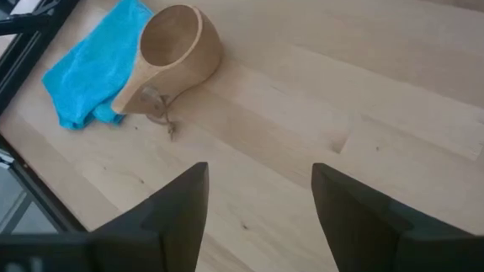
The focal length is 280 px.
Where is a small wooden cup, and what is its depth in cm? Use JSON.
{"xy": [169, 75], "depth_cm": 31.4}
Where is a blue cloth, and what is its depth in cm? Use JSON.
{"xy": [85, 80], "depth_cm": 43.9}
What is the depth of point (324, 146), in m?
0.279
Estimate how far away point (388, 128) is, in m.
0.262
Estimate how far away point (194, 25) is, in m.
0.340
